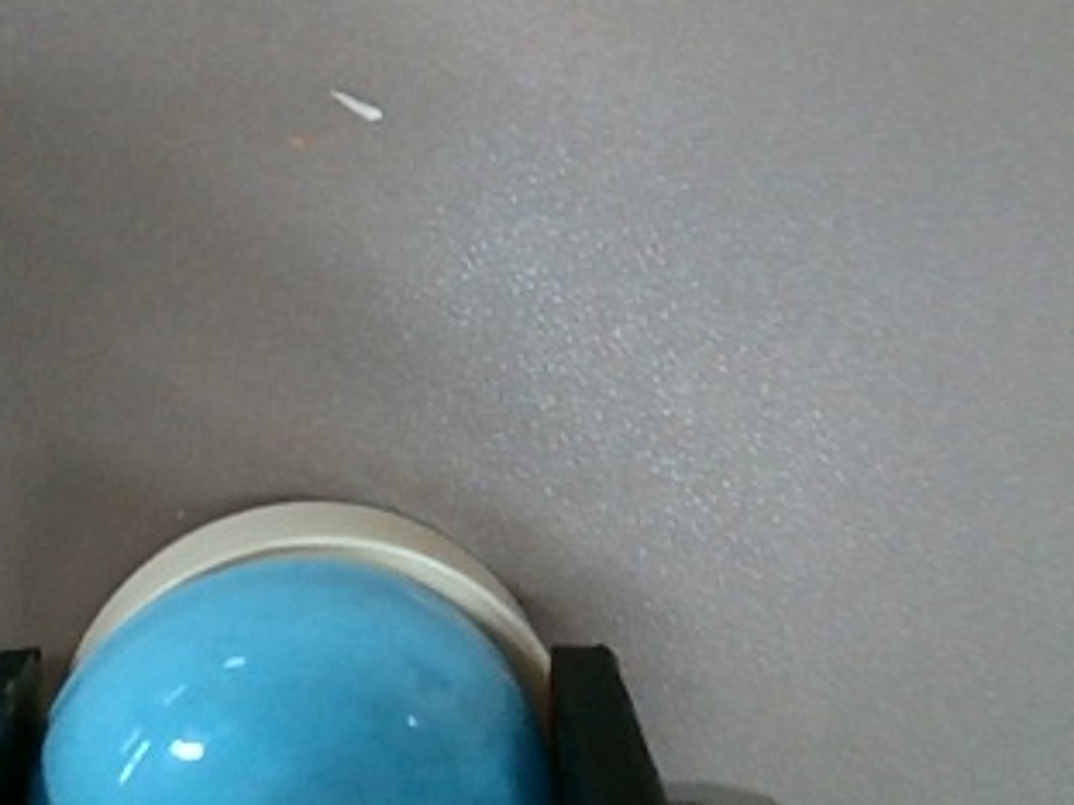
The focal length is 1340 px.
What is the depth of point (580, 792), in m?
0.127
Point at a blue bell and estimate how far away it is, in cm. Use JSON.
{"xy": [277, 803], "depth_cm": 12.4}
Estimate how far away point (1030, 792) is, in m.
0.170
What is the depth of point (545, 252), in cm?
16.2
